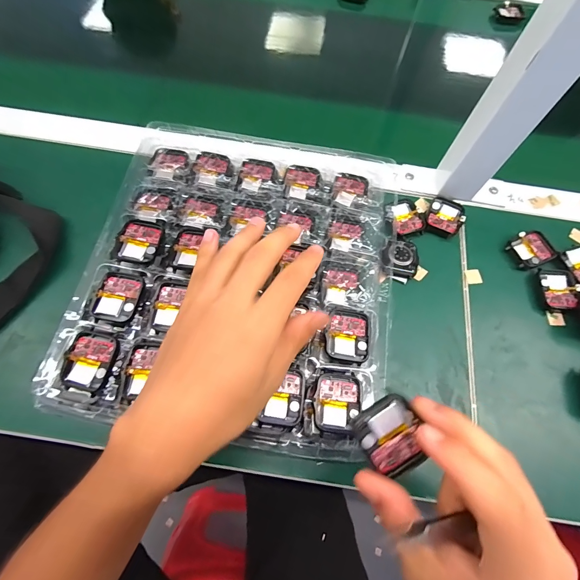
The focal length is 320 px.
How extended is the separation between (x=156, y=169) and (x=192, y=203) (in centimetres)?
5.9

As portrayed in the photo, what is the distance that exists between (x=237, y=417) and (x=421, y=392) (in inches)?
7.00

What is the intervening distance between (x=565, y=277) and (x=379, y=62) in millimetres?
618

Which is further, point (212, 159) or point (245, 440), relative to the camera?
point (212, 159)

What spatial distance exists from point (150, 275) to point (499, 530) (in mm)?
282

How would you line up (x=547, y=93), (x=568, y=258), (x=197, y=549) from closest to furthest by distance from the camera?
(x=547, y=93) < (x=568, y=258) < (x=197, y=549)

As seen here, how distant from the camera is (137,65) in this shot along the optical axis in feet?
3.25

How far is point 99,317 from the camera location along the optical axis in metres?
0.27

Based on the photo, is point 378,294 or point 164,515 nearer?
point 378,294

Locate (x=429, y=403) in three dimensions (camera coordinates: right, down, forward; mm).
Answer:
(78, 64, 183)

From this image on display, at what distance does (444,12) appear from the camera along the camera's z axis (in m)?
0.58

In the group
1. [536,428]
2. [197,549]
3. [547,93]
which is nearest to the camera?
[547,93]

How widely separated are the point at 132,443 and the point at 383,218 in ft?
0.92

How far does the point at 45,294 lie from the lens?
31.4 centimetres

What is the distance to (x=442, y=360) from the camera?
30.2 cm

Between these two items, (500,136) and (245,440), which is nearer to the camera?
(245,440)

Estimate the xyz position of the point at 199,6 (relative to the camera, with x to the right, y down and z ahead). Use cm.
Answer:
(-26.7, -83.5, 95.6)

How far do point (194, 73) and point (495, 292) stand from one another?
1.18m

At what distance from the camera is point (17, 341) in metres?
0.29

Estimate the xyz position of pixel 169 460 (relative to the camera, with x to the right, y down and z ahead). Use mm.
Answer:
(-69, 98, 186)

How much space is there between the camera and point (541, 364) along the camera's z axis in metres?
0.31

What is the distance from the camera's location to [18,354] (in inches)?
11.46

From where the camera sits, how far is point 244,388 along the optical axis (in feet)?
0.63
